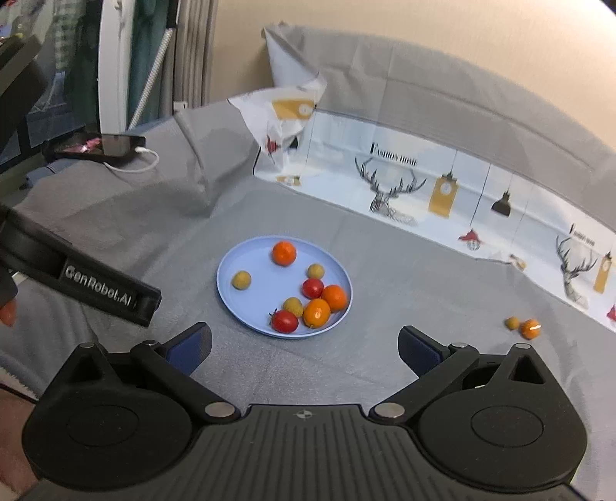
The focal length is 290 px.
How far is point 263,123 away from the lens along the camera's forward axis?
2.006ft

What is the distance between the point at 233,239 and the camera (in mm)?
486

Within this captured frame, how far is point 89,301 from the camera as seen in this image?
111 millimetres

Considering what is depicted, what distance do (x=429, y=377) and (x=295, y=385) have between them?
26.6cm

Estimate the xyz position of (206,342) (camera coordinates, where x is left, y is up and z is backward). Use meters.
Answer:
(0.045, -0.038, -0.121)

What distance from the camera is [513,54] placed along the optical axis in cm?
50.5

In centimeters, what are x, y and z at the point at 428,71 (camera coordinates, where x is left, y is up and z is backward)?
(-30.2, 46.0, -55.4)

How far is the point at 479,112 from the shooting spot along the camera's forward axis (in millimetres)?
545

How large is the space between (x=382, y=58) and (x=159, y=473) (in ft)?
2.620

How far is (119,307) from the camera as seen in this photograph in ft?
0.394

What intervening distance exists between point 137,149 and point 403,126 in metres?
0.589

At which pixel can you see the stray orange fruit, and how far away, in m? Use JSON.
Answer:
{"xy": [529, 328], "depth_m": 0.401}

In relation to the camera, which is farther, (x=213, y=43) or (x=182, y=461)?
(x=213, y=43)

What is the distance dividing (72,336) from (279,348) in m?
0.254

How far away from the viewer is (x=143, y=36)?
64.2 centimetres

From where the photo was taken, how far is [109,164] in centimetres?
31.7

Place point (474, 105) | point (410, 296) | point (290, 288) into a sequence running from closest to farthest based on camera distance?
point (290, 288)
point (410, 296)
point (474, 105)
